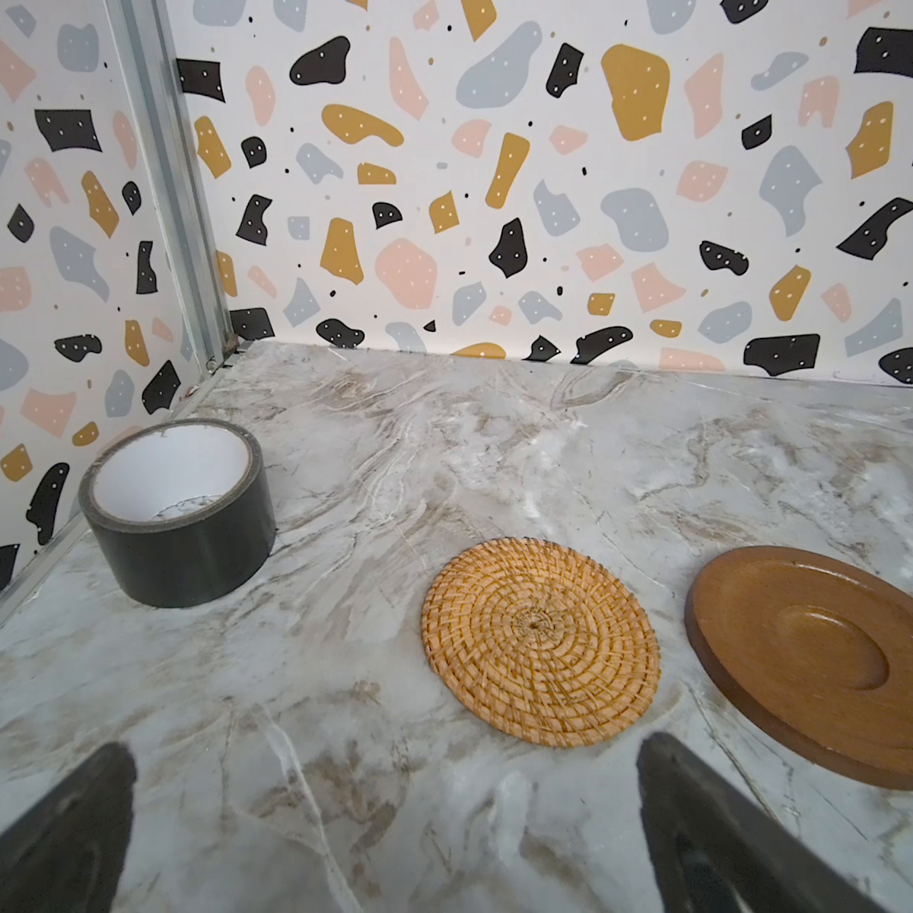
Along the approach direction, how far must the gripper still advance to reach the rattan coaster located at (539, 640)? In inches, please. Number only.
4.7

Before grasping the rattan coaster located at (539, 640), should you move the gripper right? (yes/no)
yes

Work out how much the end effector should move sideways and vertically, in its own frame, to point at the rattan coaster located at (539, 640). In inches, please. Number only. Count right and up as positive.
2.9, -3.2

